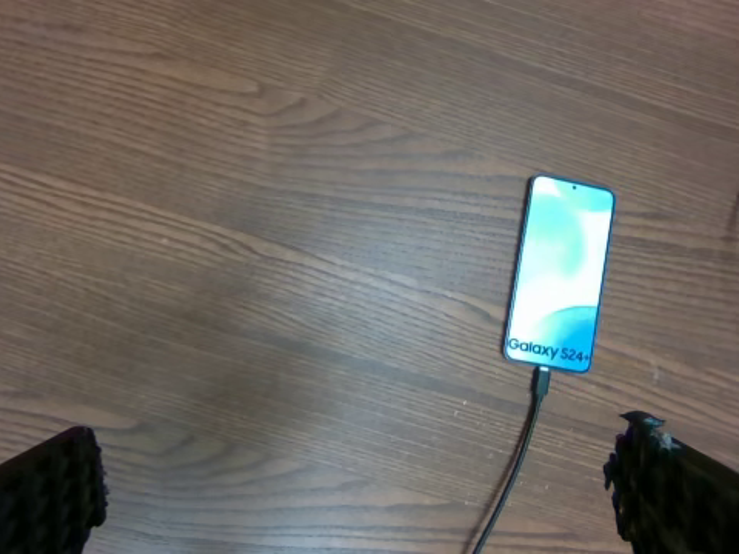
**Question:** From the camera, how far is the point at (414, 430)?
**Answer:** 405 mm.

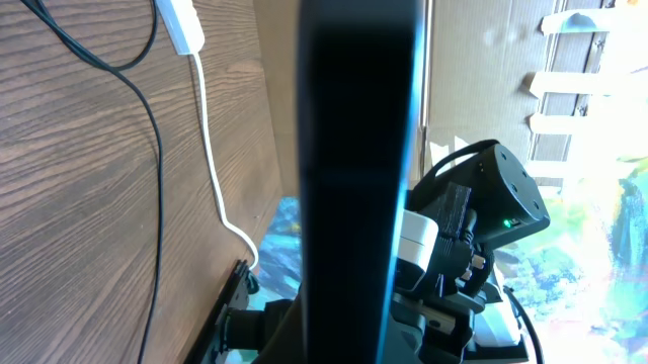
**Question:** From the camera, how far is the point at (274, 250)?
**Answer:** 1174 mm.

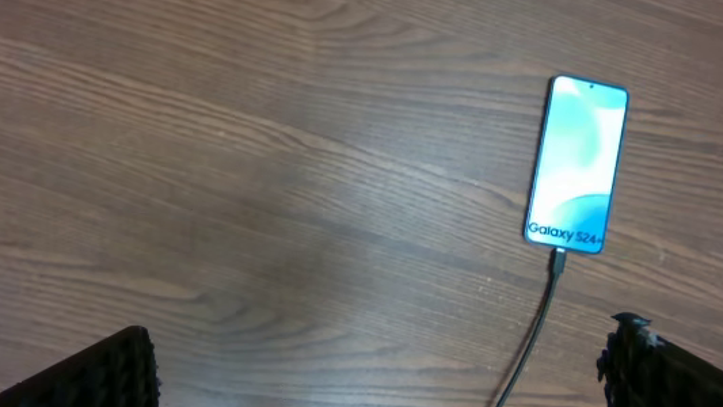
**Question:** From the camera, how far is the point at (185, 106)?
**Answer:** 386 mm.

